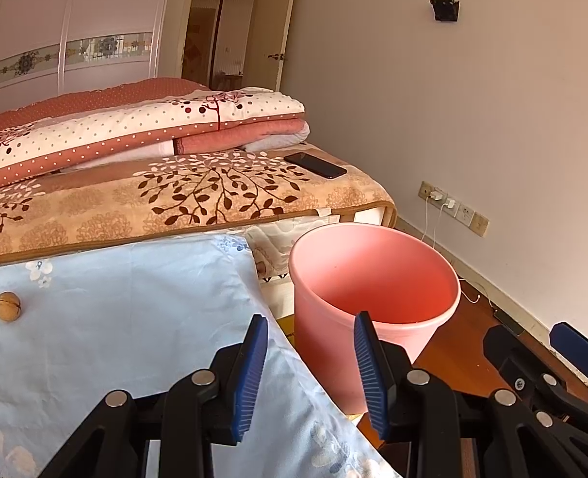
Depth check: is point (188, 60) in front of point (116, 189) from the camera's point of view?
No.

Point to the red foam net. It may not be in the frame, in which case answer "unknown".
unknown

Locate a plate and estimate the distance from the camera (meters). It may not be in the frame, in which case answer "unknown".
unknown

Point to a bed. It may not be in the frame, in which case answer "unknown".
(164, 206)

